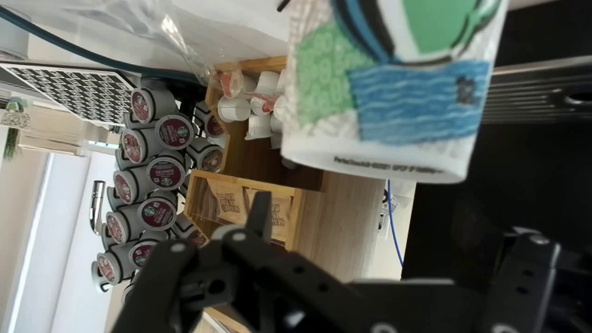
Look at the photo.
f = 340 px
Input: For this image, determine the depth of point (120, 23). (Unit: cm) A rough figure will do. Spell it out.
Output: Thirty-four centimetres.
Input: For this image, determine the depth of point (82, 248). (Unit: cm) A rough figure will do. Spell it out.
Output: Two hundred seventy-one centimetres.
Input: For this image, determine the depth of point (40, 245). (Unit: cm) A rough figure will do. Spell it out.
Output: Two hundred sixty centimetres.
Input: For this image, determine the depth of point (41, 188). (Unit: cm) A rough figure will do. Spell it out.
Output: Two hundred fifty-six centimetres.
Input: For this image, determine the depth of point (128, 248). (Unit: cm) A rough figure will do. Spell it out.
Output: Forty-nine centimetres.
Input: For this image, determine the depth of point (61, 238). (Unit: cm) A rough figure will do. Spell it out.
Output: Two hundred seventy centimetres.
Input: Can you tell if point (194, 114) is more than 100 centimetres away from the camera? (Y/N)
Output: N.
